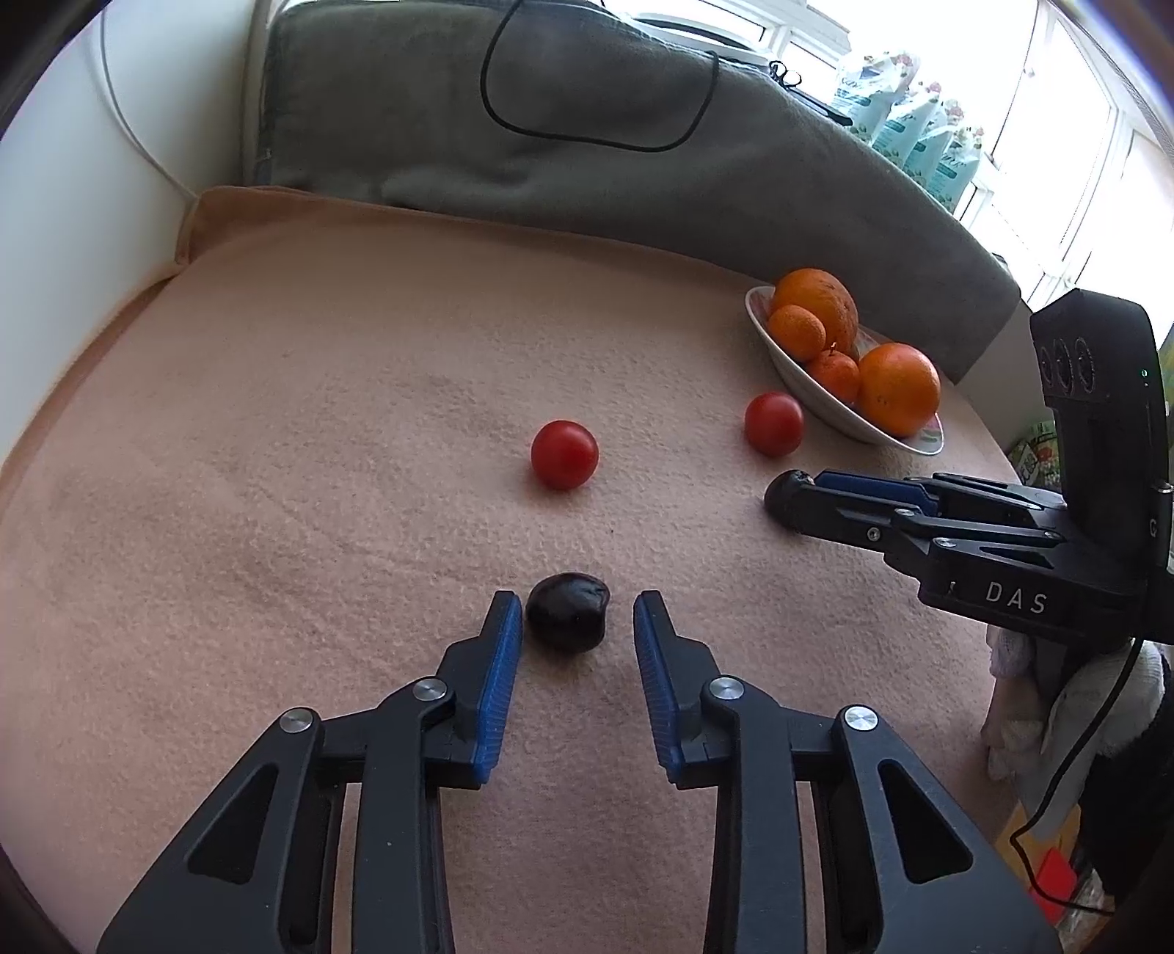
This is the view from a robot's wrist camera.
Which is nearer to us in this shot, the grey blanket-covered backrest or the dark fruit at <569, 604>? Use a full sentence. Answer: Comparing the grey blanket-covered backrest and the dark fruit at <569, 604>, the smaller distance from the camera belongs to the dark fruit.
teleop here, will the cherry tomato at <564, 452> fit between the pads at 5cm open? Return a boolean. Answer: true
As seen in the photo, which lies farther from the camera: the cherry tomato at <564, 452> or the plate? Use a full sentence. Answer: Of the cherry tomato at <564, 452> and the plate, the camera is farther from the plate.
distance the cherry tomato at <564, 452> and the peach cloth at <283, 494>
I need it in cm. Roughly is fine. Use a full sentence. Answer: The distance separating the cherry tomato at <564, 452> and the peach cloth at <283, 494> is roughly 10cm.
